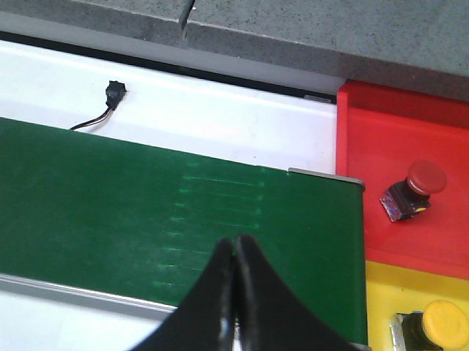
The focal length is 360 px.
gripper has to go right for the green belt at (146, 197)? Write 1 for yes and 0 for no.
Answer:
0
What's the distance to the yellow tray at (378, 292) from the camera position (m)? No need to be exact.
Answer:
0.38 meters.
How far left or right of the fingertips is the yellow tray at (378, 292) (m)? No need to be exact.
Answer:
0.15 meters right.
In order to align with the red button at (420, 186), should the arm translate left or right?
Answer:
Right.
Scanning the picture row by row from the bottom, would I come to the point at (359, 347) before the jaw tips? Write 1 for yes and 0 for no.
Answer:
1.
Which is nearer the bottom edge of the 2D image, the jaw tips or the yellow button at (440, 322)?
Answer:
The yellow button at (440, 322).
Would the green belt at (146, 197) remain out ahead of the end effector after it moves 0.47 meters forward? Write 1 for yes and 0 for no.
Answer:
0
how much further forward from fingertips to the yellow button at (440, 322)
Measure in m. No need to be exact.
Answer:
0.13 meters.
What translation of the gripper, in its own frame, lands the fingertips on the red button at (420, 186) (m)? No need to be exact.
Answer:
0.18 meters right, 0.07 meters down, 0.24 meters forward.
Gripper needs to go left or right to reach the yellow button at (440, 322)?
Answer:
Right.
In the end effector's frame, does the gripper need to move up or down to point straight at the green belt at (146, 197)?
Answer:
Down.
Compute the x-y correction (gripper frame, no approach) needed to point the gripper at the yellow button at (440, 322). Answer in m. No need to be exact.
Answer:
0.16 meters right, 0.15 meters down.
